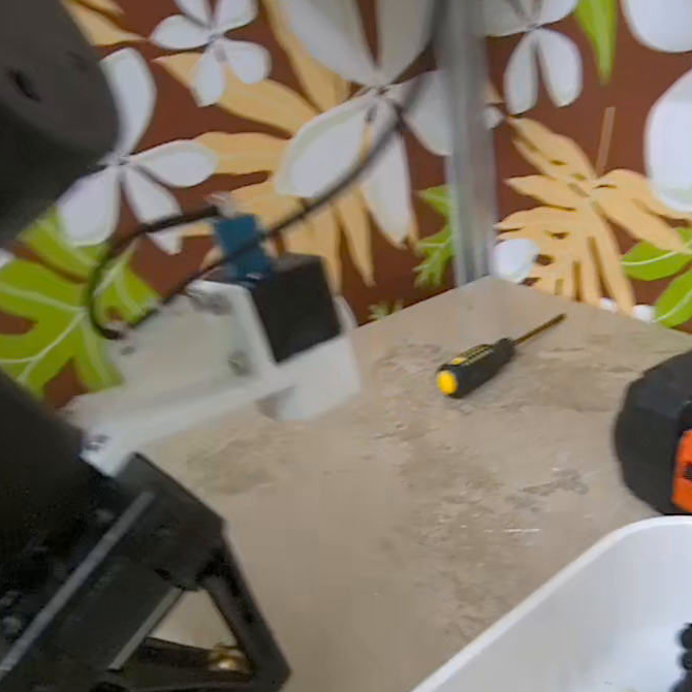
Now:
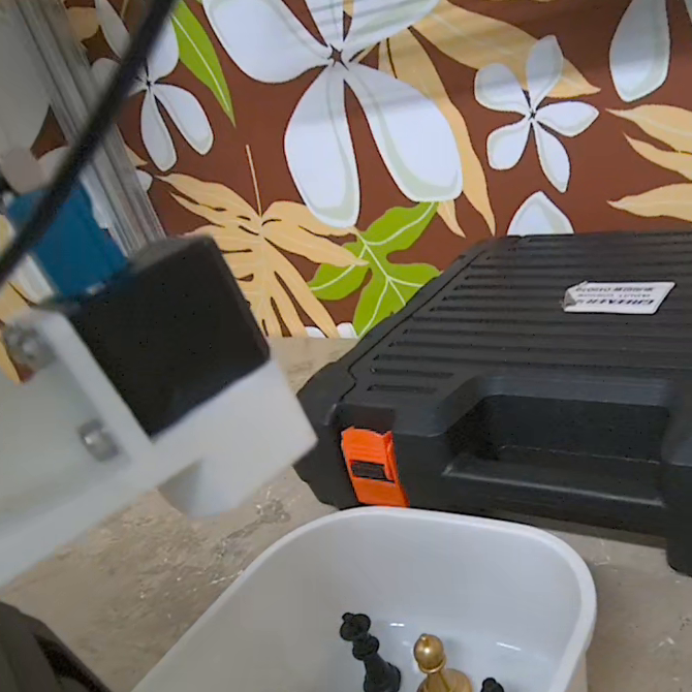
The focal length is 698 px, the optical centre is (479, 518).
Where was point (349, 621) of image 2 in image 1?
[691, 632]
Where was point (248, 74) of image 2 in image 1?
[638, 38]
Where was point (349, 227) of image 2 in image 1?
[688, 213]
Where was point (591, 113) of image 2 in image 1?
out of view
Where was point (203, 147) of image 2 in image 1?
[565, 99]
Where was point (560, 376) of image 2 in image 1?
out of view
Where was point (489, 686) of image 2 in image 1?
out of view
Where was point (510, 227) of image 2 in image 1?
out of view
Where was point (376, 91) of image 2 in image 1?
out of view
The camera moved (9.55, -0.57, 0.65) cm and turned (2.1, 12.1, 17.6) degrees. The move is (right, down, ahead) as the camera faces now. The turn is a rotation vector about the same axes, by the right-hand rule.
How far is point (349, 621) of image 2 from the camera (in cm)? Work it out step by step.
Same point in image 1: (691, 632)
Lens distortion: small, but non-square pixels can throw off triangulation
Depth ≈ 30.7 cm
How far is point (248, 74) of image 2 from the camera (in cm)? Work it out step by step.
Same point in image 1: (638, 38)
Lens distortion: small, but non-square pixels can throw off triangulation
Depth ≈ 62.1 cm
